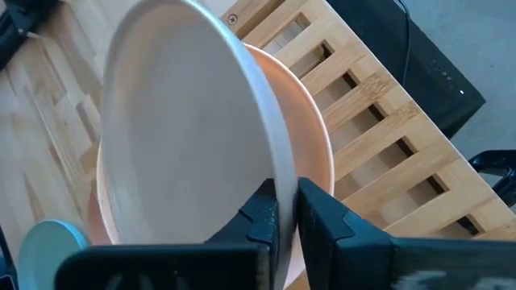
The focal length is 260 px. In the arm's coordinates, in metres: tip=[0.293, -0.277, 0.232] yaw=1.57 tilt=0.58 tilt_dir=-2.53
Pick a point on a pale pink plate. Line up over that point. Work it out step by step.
Pale pink plate: at (317, 153)
Going straight down, the gripper lands at: (337, 179)
Error right in the image ~ 0.005 m, ignoring height (the point only appears left of the landing spot because of the viewpoint)
Error up in the image ~ 0.018 m
Image right, in the arm's axes = (cos(yaw), sin(yaw)) = (cos(1.57), sin(1.57)) = (0.001, 1.000)
Image up, in the arm's axes = (-sin(yaw), cos(yaw)) = (-1.000, 0.001)
Move = error right * image right + error up * image up = 0.005 * (0.001, 1.000) + 0.018 * (-1.000, 0.001) = (-0.018, 0.005) m
New position = tip + move = (0.293, -0.277) + (-0.018, 0.005) = (0.275, -0.272) m
Length of the move = sqrt((-0.018)**2 + 0.005**2) = 0.019 m
Lined up to begin with (within 0.02 m)? 0.019 < 0.02, so yes
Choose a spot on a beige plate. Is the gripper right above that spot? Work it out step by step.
Beige plate: at (185, 138)
Going straight down, the gripper lands at: (337, 179)
Error right in the image ~ -0.069 m
Error up in the image ~ 0.027 m
Image right, in the arm's axes = (cos(yaw), sin(yaw)) = (cos(1.57), sin(1.57)) = (0.001, 1.000)
Image up, in the arm's axes = (-sin(yaw), cos(yaw)) = (-1.000, 0.001)
Move = error right * image right + error up * image up = -0.069 * (0.001, 1.000) + 0.027 * (-1.000, 0.001) = (-0.027, -0.069) m
New position = tip + move = (0.293, -0.277) + (-0.027, -0.069) = (0.266, -0.346) m
Length of the move = sqrt((-0.027)**2 + (-0.069)**2) = 0.074 m
Lined up (within 0.02 m)? 0.074 >= 0.02, so no
